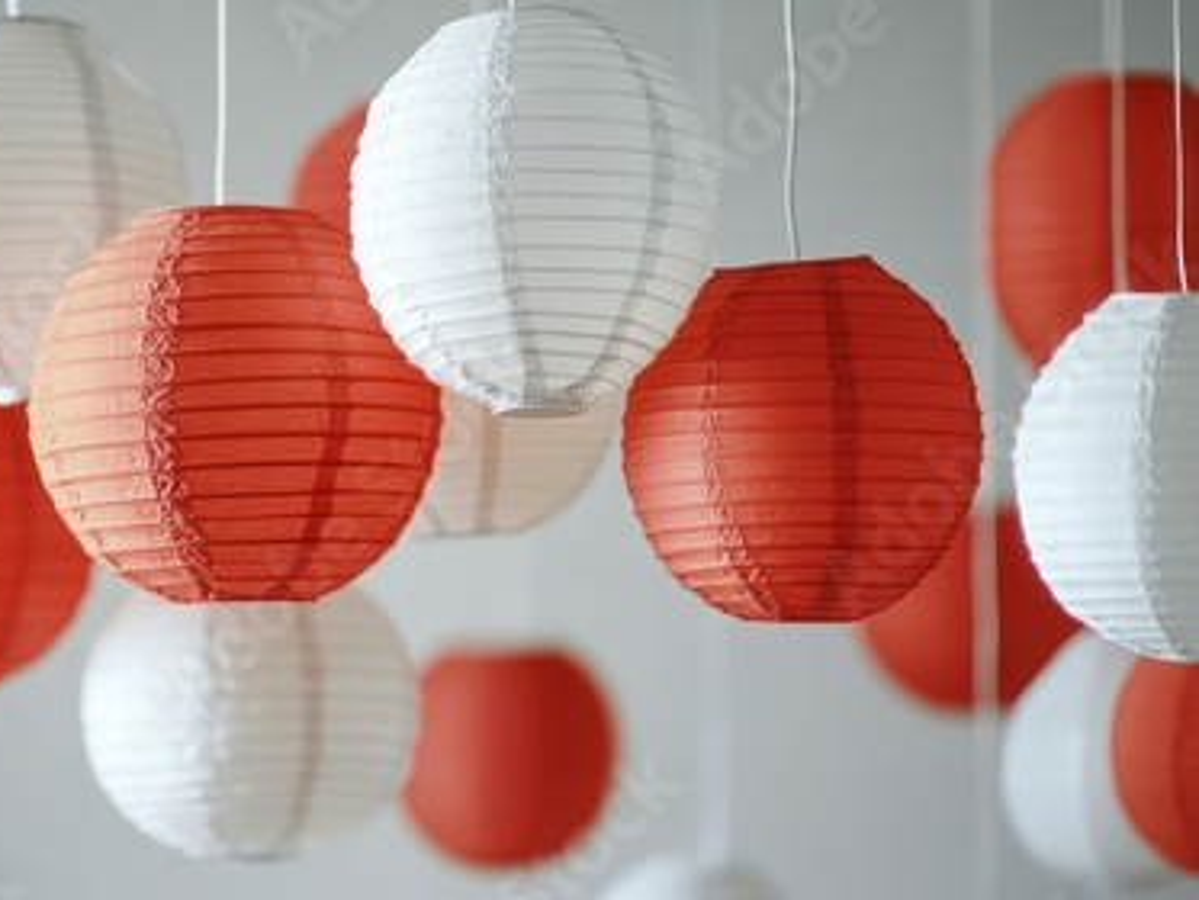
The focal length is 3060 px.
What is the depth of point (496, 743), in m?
3.381
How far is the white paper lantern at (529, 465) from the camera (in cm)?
252.0
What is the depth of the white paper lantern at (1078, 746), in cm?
300.0
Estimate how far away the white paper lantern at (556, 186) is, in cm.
185.7
